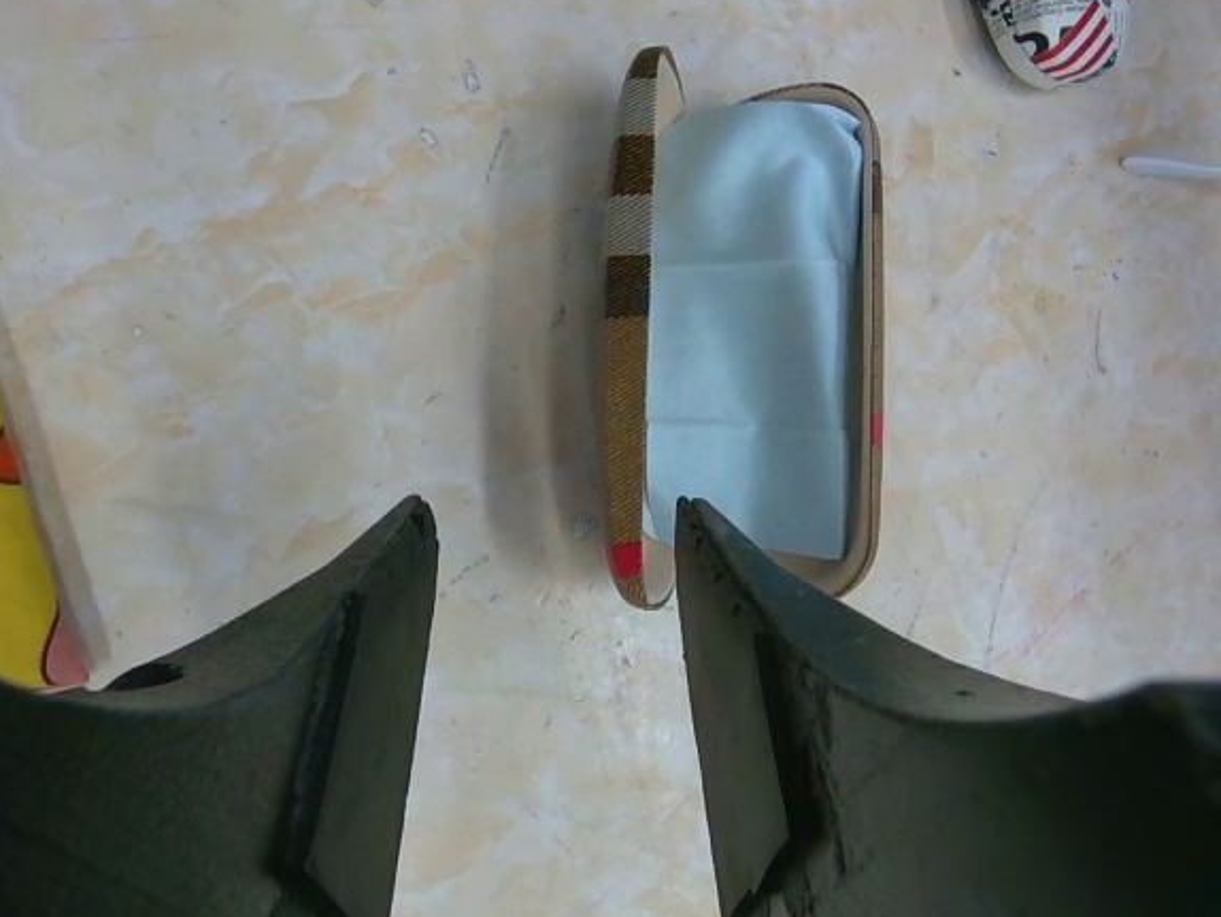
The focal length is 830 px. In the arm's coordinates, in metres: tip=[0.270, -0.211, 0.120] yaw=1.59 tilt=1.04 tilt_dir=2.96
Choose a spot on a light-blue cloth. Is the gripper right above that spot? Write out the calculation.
Light-blue cloth: at (756, 179)
Going straight down, the gripper lands at: (451, 525)
Offset right in the picture ≈ 0.084 m
Offset up in the picture ≈ 0.103 m
Picture right, in the arm's axes = (cos(yaw), sin(yaw)) = (cos(1.59), sin(1.59)) = (-0.019, 1.000)
Picture up, in the arm's axes = (-sin(yaw), cos(yaw)) = (-1.000, -0.019)
Move = offset right × picture right + offset up × picture up = 0.084 × (-0.019, 1.000) + 0.103 × (-1.000, -0.019) = (-0.105, 0.082) m
Goal = tip + move = (0.270, -0.211) + (-0.105, 0.082) = (0.165, -0.129) m
Length of the move = √((-0.105)² + 0.082²) = 0.133 m
Lined up (within 0.02 m)? 0.133 ≥ 0.02, so no
